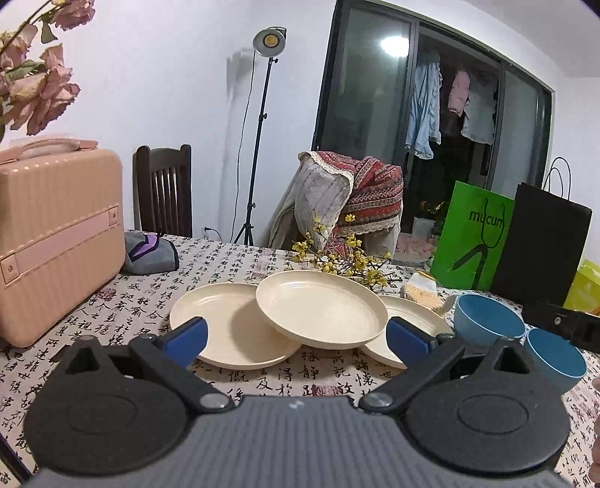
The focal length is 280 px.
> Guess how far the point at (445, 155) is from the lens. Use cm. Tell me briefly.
The camera sees the point at (445, 155) at a depth of 321.0cm.
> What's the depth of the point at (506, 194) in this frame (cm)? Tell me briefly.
Measured from the camera, the point at (506, 194) is 213.3cm away.
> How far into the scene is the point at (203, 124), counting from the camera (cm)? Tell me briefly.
In this image, the depth of the point at (203, 124) is roughly 131.3cm.
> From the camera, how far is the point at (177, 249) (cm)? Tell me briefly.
From the lens, the point at (177, 249) is about 64.2cm away.
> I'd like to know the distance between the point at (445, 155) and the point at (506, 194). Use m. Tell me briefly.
The point at (445, 155) and the point at (506, 194) are 1.293m apart.
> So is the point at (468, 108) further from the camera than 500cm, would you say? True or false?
False.
